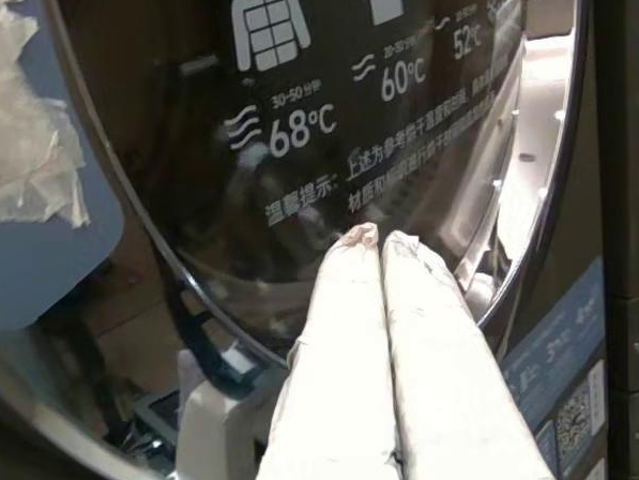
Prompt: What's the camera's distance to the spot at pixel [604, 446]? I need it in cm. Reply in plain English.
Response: The spot at pixel [604, 446] sits about 76.4 centimetres away.

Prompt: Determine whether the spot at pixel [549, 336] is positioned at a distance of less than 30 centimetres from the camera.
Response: No.

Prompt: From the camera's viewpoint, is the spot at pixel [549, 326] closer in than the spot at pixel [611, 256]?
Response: Yes.

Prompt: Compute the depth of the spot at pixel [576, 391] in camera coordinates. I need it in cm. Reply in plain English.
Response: About 67.9 centimetres.

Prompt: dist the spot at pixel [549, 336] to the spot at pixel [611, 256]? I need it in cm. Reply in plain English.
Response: roughly 20.0 centimetres

